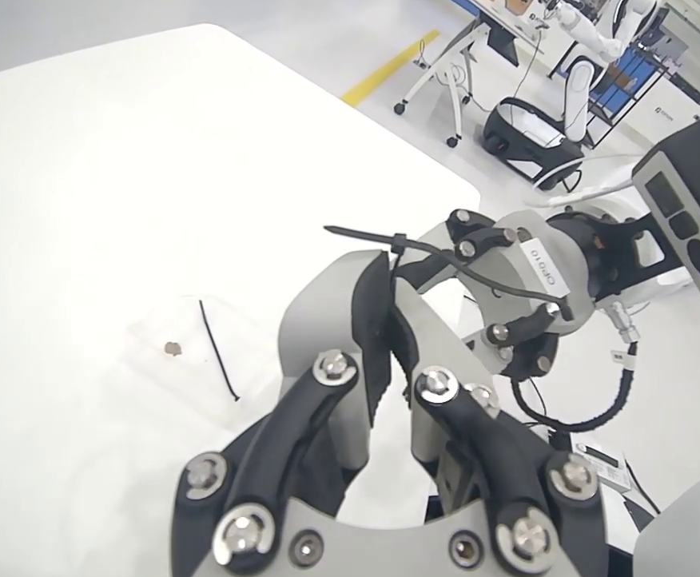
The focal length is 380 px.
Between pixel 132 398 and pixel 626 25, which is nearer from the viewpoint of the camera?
pixel 132 398

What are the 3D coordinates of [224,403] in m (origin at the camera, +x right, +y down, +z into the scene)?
(-0.099, 0.090, 0.310)

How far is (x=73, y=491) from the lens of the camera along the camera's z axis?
0.794ft

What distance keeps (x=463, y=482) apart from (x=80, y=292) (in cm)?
34.0

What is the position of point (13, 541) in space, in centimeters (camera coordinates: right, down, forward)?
(-18.9, 14.1, 21.8)

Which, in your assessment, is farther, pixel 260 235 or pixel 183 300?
pixel 260 235

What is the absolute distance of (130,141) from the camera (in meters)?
0.440

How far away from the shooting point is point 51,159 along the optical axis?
383mm

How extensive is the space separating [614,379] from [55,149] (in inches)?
84.57

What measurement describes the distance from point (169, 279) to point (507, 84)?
175.55 inches

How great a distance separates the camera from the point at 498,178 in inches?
98.81

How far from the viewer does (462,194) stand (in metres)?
0.694

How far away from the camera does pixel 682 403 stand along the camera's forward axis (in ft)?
5.943

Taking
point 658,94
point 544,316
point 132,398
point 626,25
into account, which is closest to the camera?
point 544,316

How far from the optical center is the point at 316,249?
1.489 ft

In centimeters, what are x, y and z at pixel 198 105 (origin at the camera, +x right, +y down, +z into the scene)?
(-20.8, -25.1, 53.1)

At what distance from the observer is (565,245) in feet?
0.674

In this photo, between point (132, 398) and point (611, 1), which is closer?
point (132, 398)

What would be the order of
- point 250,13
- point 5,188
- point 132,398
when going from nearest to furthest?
point 132,398 < point 5,188 < point 250,13

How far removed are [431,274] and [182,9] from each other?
109.89 inches

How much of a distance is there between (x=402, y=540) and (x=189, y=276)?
0.348 meters

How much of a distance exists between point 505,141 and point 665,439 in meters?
2.008

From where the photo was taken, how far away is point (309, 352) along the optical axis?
0.098m
